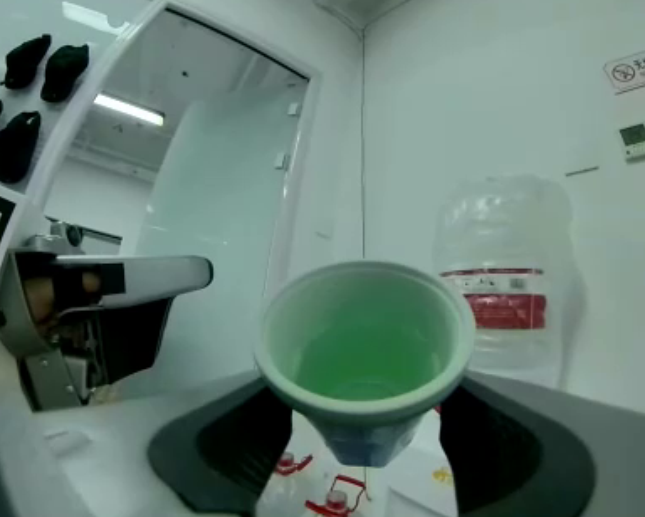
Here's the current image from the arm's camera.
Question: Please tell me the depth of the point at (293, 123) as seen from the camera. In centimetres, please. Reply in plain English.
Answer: The z-distance from the camera to the point at (293, 123) is 127.0 centimetres.

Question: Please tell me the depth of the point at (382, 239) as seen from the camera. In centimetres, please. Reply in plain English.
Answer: The z-distance from the camera to the point at (382, 239) is 97.0 centimetres.

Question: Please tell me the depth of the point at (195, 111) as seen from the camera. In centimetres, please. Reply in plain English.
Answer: The z-distance from the camera to the point at (195, 111) is 150.8 centimetres.

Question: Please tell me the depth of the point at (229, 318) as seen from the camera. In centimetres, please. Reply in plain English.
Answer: The z-distance from the camera to the point at (229, 318) is 110.3 centimetres.

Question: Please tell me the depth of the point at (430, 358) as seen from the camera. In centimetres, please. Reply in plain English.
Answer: The z-distance from the camera to the point at (430, 358) is 10.2 centimetres.

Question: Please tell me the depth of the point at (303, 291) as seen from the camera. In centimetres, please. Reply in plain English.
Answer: The z-distance from the camera to the point at (303, 291) is 10.7 centimetres.

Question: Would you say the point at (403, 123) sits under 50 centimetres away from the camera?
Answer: No.

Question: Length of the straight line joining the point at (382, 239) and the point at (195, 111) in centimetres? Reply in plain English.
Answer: The straight-line distance between the point at (382, 239) and the point at (195, 111) is 153.0 centimetres.

